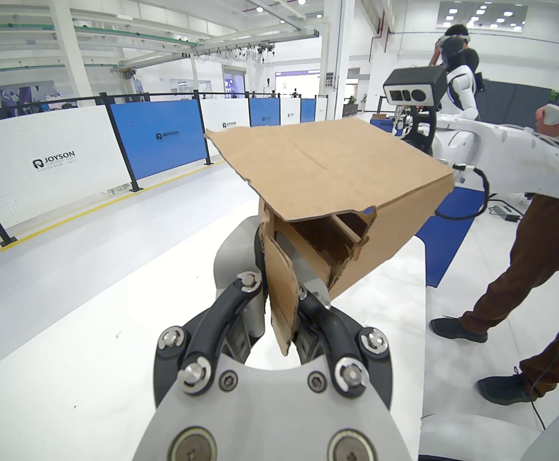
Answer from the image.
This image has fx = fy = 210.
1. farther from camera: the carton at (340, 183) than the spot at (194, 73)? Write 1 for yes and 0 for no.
0
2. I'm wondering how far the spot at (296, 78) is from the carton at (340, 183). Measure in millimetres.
7176 millimetres
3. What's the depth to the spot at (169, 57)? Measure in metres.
5.036 metres
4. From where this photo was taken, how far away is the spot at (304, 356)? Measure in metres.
0.090 metres
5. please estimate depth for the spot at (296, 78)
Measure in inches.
225.9 inches
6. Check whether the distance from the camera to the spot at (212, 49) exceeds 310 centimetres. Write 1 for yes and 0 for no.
1
